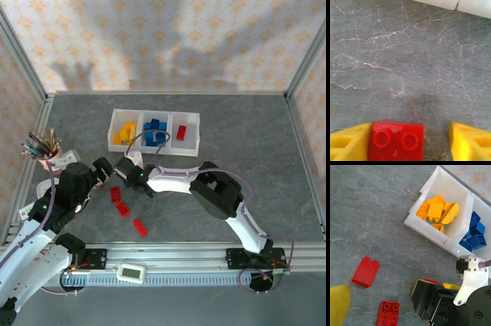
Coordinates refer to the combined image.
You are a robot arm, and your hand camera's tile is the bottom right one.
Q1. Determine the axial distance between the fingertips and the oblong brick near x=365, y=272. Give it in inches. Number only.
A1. 4.5

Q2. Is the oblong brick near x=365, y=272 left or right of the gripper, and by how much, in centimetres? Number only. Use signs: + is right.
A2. -8.7

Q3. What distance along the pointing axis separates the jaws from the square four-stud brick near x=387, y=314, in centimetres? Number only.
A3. 8.7

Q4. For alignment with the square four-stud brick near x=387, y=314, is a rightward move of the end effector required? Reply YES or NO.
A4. NO.

